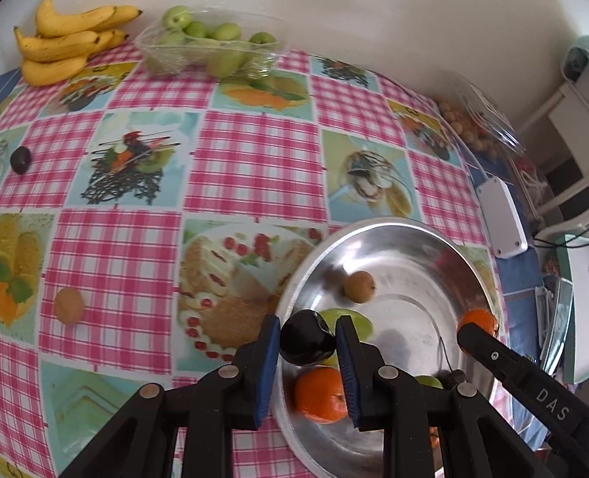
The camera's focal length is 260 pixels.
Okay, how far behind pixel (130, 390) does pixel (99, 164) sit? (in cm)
5.8 cm.
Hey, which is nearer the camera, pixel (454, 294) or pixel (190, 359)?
Pixel (190, 359).
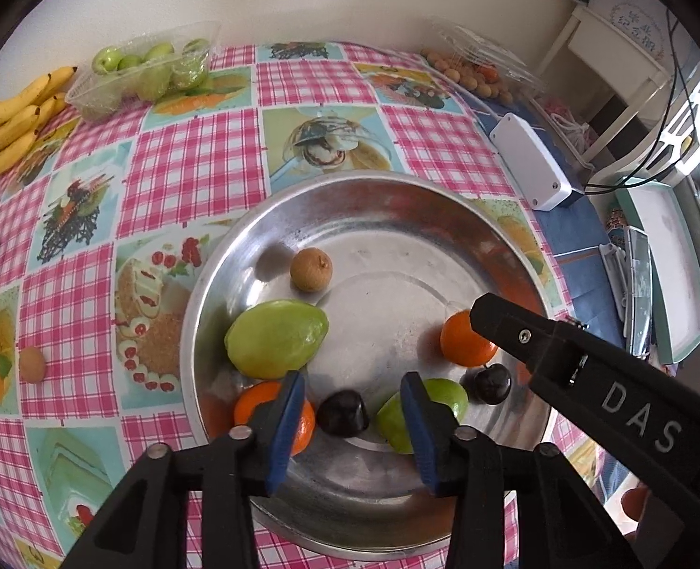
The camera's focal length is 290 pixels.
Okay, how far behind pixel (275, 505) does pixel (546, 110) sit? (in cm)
28.5 cm.
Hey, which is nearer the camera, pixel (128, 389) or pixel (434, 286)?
Pixel (128, 389).
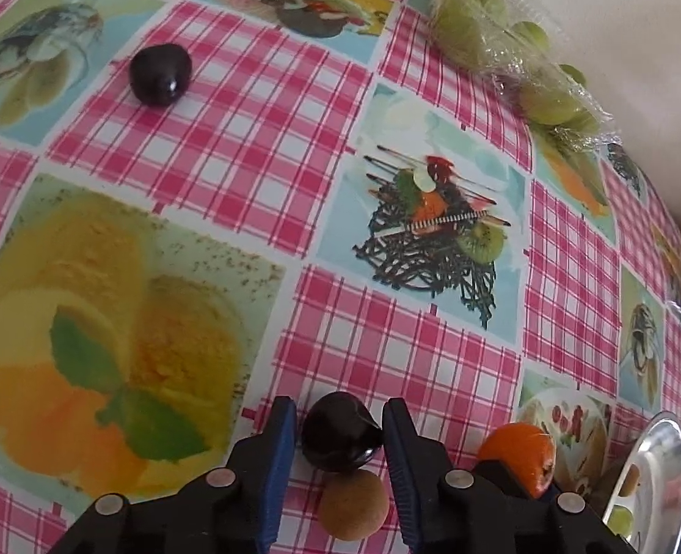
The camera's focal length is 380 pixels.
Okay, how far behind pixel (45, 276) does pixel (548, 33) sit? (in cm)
15.9 cm.
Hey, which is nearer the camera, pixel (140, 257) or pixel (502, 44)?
Pixel (140, 257).
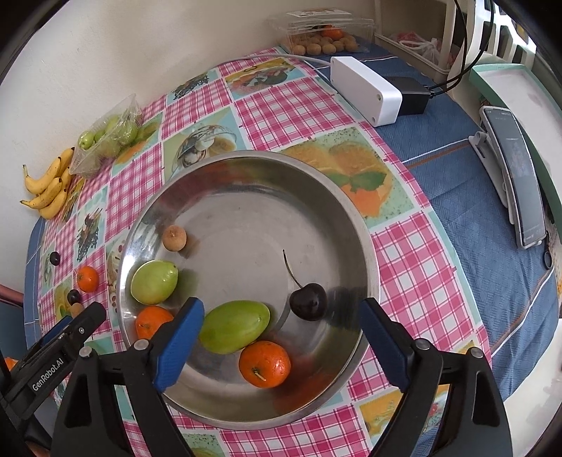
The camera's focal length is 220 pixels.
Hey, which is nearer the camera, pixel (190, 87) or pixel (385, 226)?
Pixel (385, 226).
